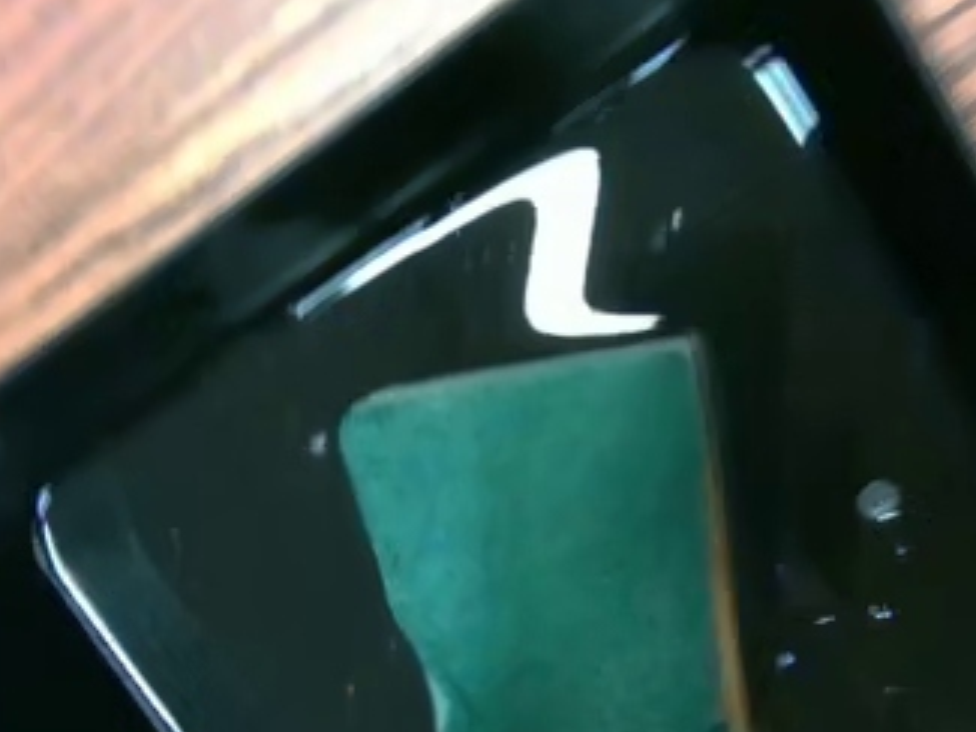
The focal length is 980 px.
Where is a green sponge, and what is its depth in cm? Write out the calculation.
Location: (569, 628)
Edge pixels: (417, 657), (718, 613)
Size in pixels = sqrt((718 - 417)**2 + (657 - 613)**2) = 304 px
Real size ~ 4.9 cm
Distance = focal length * real size / size in pixels = 980 * 4.9 / 304 = 15.8 cm
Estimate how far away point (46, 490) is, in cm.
18.9
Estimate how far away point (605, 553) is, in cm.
15.1
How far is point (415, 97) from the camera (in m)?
0.134
